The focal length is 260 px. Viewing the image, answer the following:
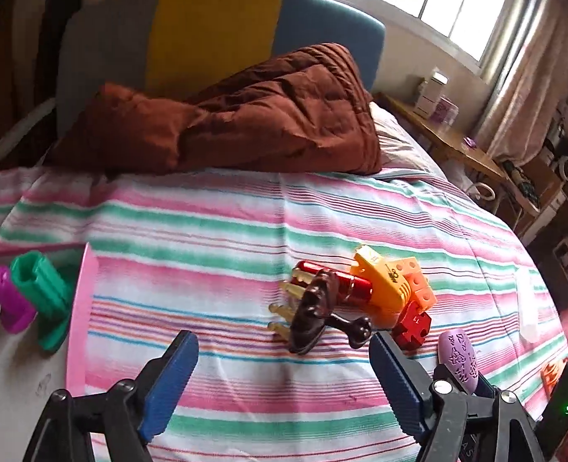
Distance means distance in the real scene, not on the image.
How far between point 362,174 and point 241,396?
0.376 m

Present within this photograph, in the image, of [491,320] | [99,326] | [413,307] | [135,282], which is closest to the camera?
[99,326]

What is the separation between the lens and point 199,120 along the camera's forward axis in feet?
0.941

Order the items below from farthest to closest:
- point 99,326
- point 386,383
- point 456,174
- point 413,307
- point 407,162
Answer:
1. point 456,174
2. point 407,162
3. point 413,307
4. point 99,326
5. point 386,383

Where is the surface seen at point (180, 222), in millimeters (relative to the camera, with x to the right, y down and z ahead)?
(-102, -11, 240)

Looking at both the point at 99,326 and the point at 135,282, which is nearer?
the point at 99,326

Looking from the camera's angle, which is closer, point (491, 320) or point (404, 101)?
point (491, 320)

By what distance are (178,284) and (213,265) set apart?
1.42 inches

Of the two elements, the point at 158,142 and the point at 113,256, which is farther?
the point at 158,142

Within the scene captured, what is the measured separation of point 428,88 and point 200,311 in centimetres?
110.2

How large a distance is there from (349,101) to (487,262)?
0.364 metres

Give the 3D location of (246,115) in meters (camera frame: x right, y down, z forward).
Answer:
(-0.046, -0.145, 0.293)

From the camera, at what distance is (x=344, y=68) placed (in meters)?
0.418

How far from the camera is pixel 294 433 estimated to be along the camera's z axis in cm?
13.3

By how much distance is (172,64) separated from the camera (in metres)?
0.612

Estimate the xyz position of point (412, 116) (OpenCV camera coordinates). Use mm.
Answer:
(489, -458, 833)

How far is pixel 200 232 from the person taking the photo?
0.778 feet

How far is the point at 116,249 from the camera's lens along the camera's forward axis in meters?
0.197

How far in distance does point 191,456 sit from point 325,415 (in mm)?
99

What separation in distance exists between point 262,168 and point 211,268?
6.36 inches

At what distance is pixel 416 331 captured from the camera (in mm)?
202

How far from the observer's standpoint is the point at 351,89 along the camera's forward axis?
0.396 meters

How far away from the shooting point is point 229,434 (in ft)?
0.406
